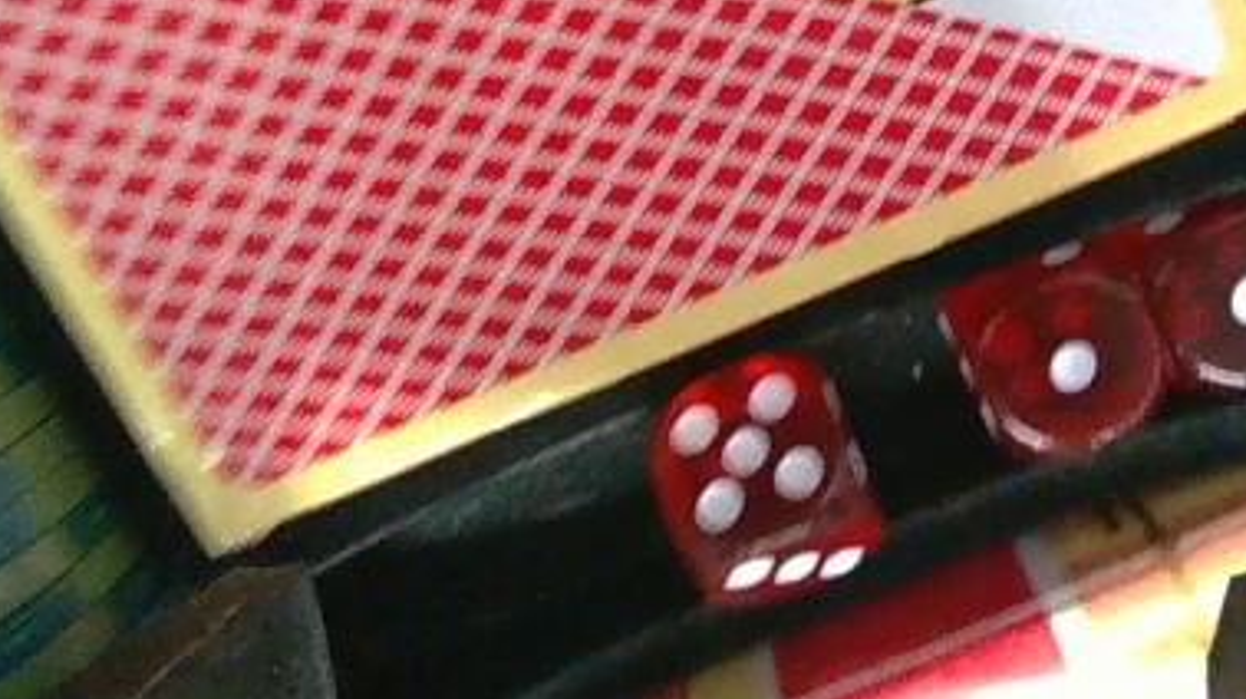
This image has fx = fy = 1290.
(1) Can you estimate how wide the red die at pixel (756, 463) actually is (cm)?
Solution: 1.7 centimetres
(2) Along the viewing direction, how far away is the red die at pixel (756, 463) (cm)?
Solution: 10.4 centimetres
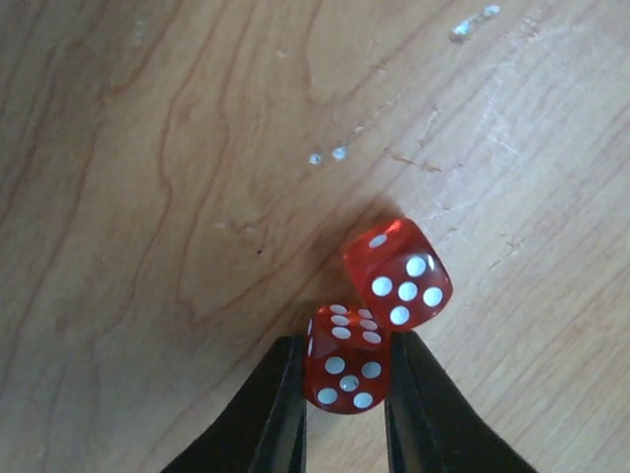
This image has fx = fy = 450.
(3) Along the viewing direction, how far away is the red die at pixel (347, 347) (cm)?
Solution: 8.5 centimetres
